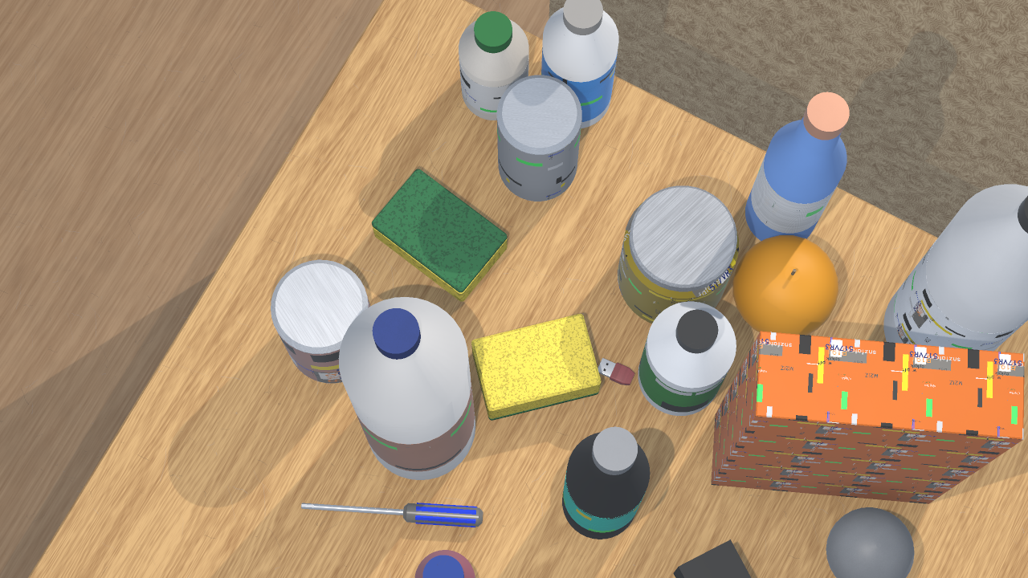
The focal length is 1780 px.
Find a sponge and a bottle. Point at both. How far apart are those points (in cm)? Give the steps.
Sponge: pixel (439, 234), depth ≈ 143.7 cm
Bottle: pixel (491, 62), depth ≈ 140.3 cm
Difference in the image plane ≈ 14.2 cm
Depth difference = 143.7 − 140.3 = 3.4 cm
Straight-line distance = √(difference in the image plane² + depth difference²) = √(14.2² + 3.4²) = 14.6 cm
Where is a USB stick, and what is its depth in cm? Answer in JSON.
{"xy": [616, 372], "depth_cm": 143.3}
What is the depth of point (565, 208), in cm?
147.9
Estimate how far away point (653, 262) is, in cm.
134.5
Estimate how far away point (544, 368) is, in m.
1.401
